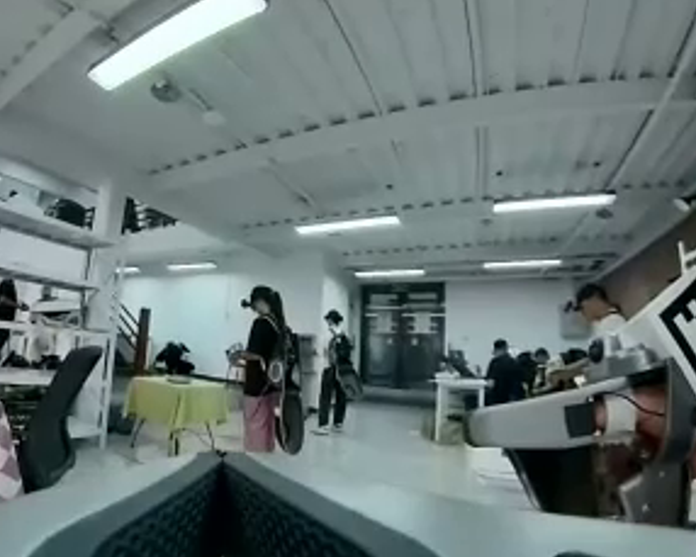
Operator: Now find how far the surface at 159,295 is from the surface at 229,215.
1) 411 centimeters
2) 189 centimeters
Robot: 2
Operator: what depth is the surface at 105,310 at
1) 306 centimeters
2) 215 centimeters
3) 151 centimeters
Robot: 1
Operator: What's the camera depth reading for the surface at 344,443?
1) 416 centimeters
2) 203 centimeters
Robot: 1
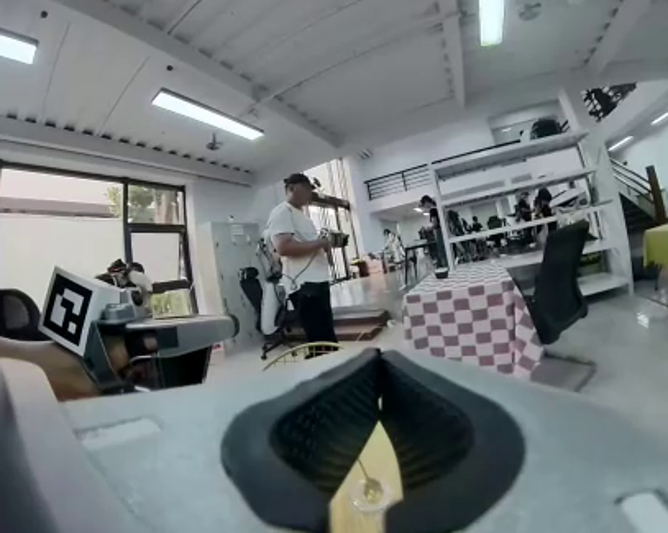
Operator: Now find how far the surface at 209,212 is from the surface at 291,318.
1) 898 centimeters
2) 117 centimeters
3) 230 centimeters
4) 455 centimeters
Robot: 3
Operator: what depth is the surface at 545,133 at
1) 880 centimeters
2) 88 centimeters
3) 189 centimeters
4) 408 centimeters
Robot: 3
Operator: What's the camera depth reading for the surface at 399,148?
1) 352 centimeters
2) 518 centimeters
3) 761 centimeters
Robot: 2
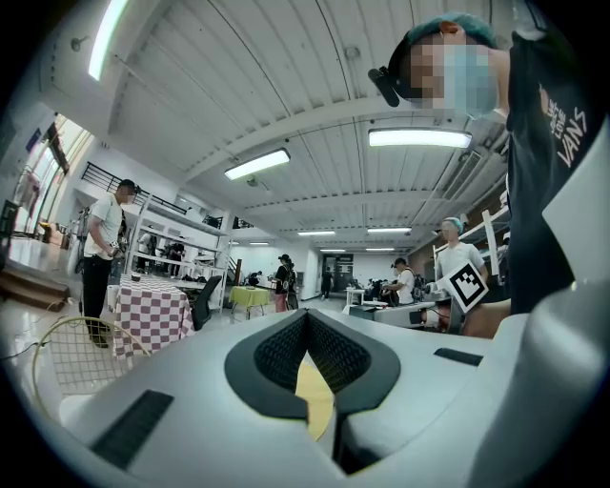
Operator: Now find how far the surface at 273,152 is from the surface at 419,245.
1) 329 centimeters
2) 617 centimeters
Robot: 2
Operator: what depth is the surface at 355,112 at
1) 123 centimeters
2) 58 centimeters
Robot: 1
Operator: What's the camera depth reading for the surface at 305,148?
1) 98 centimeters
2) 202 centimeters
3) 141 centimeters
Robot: 2
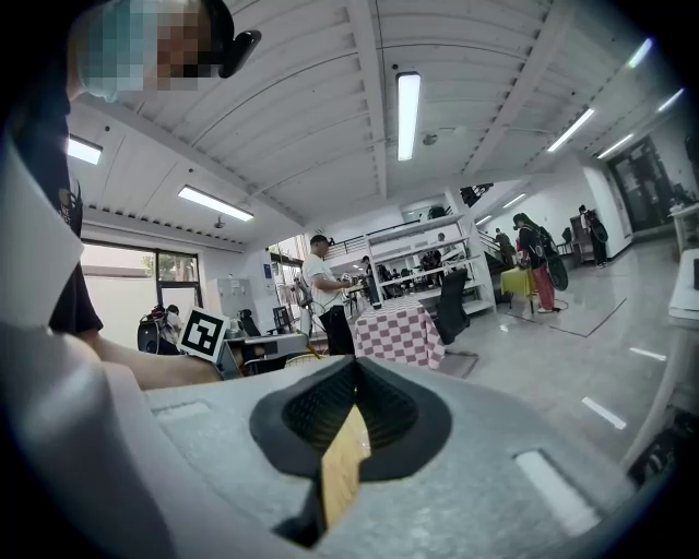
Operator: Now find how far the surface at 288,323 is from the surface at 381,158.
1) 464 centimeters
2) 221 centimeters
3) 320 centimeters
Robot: 1
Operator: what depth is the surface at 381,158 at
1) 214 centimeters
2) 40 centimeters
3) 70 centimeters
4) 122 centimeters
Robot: 1
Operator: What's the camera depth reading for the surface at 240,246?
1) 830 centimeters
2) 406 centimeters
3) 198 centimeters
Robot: 2
